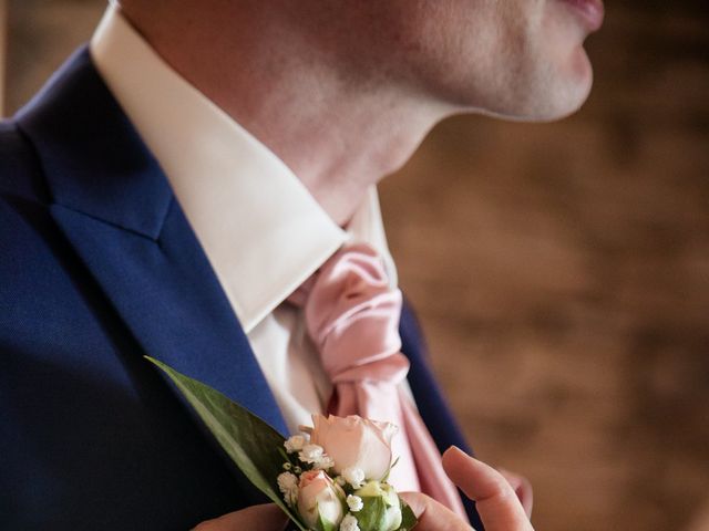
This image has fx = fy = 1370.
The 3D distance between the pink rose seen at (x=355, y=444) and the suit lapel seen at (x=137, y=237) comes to 186 millimeters.
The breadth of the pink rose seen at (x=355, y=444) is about 34 millimeters.
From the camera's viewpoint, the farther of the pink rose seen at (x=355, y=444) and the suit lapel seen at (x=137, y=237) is the suit lapel.
